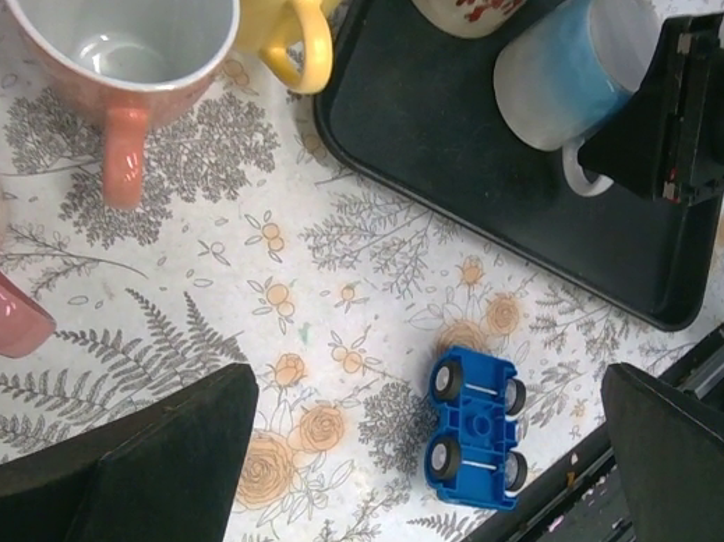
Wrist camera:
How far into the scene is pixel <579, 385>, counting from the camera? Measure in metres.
0.430 m
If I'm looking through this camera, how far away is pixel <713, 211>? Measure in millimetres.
474 mm
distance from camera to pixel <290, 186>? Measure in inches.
14.4 in
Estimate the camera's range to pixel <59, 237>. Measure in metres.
0.319 m
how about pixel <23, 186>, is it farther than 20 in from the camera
Nope
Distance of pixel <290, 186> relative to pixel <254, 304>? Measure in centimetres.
7.3 cm
